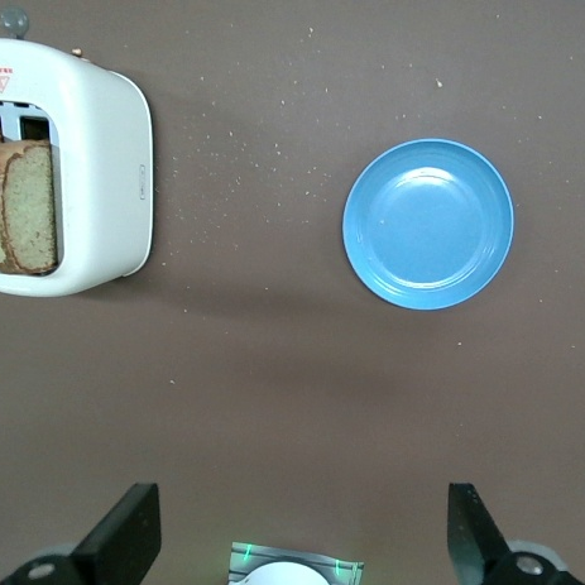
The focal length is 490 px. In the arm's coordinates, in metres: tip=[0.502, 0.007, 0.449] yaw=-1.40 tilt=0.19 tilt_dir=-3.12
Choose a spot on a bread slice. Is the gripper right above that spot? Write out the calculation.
Bread slice: at (17, 190)
Spot straight below the gripper: (338, 257)
Error right in the picture ~ -0.248 m
Error up in the picture ~ 0.094 m
Picture right, in the arm's axes = (cos(yaw), sin(yaw)) = (cos(-1.40), sin(-1.40)) = (0.170, -0.985)
Picture up, in the arm's axes = (-sin(yaw), cos(yaw)) = (0.985, 0.170)
Move = error right * picture right + error up * picture up = -0.248 * (0.170, -0.985) + 0.094 * (0.985, 0.170) = (0.050, 0.260) m
New position = tip + move = (0.502, 0.007) + (0.050, 0.260) = (0.552, 0.267) m
Distance to move = sqrt(0.050**2 + 0.260**2) = 0.265 m
Lined up (within 0.02 m)? 0.265 >= 0.02, so no
